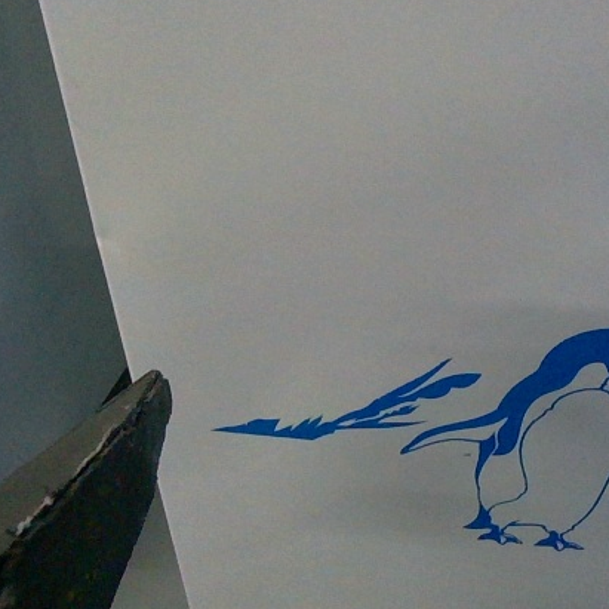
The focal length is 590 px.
What left-right and up-down translation of the end effector aligns it with the blue penguin, leaving depth alone? Answer in a sentence.
Answer:
Translate 0.060 meters to the right and 0.101 meters down.
Along the tool's pointing axis, how far past the tip is the blue penguin? Tell me briefly.
Answer:
0.094 meters ahead.
